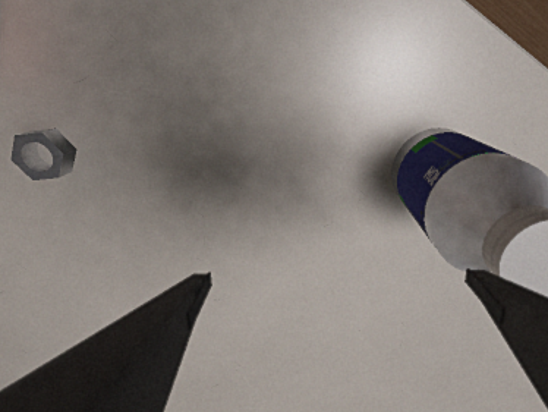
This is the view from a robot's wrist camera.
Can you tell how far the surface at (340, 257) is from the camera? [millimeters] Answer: ~245 mm
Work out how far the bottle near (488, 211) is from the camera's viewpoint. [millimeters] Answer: ~128 mm
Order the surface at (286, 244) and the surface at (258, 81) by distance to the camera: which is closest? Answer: The surface at (258, 81)
